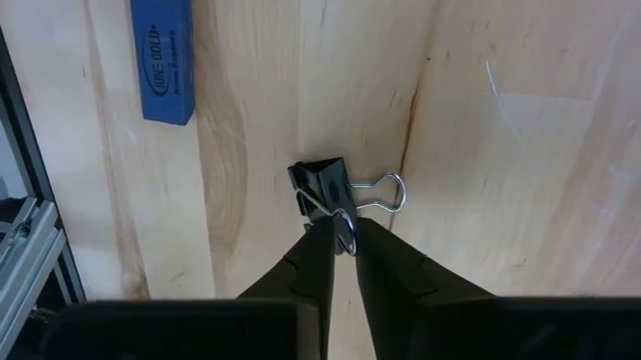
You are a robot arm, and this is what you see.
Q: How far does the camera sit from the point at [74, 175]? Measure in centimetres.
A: Depth: 16.4 cm.
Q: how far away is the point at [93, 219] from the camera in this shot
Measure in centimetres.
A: Somewhere near 17.3 cm.
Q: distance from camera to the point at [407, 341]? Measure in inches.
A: 2.6 in or so.
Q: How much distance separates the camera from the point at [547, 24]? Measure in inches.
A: The point at [547, 24] sits about 3.4 in away.
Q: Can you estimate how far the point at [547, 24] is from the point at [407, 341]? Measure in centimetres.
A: Roughly 8.9 cm in a straight line.
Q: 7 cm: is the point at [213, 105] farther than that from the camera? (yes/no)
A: Yes.
